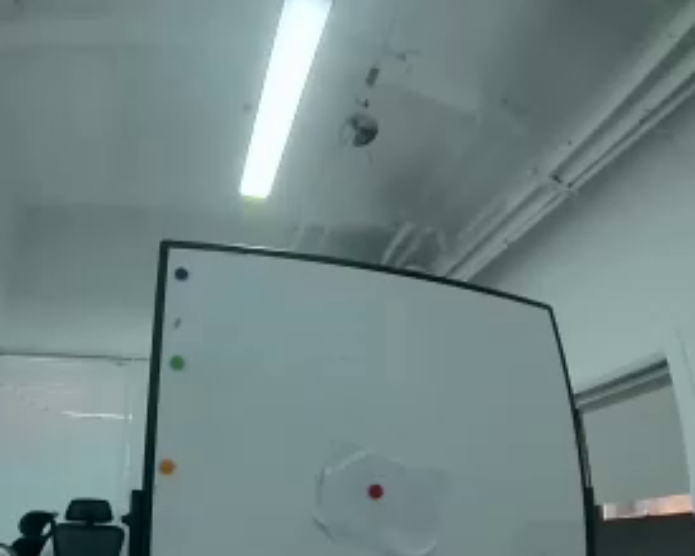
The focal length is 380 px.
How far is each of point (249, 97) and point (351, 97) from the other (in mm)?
659

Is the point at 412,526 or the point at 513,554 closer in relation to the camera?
the point at 412,526

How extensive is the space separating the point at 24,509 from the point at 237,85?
3.366m

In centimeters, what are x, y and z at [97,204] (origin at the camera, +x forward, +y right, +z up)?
(296.7, -204.4, 77.5)

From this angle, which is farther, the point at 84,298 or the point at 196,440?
the point at 84,298

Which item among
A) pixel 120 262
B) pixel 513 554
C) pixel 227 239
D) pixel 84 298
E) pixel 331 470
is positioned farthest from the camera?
pixel 227 239

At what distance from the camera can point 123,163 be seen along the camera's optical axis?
277.1cm

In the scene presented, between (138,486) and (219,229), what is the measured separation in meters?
2.391

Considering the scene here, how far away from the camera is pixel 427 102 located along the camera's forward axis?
2780 mm

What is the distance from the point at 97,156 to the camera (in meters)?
2.643

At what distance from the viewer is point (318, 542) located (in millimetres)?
619

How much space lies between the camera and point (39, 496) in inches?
71.24

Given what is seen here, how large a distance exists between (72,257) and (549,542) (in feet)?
11.868

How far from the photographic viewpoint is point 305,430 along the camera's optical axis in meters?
0.735

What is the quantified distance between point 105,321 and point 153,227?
1.026 m

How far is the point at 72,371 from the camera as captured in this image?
2.416m

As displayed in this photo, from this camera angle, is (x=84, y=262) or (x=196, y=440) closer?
(x=196, y=440)

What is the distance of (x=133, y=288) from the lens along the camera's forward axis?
2.927m

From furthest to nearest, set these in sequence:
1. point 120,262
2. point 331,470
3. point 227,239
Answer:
point 227,239, point 120,262, point 331,470

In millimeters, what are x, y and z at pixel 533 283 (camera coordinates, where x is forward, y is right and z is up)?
(2745, 1258, 18)

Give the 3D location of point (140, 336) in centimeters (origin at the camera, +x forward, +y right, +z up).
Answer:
(273.8, -160.5, -38.6)

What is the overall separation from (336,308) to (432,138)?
242.7cm

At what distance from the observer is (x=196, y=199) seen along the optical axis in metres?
3.236
